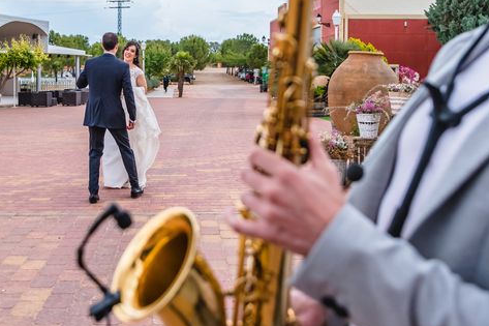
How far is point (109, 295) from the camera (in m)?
1.34
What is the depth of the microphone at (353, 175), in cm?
141.2
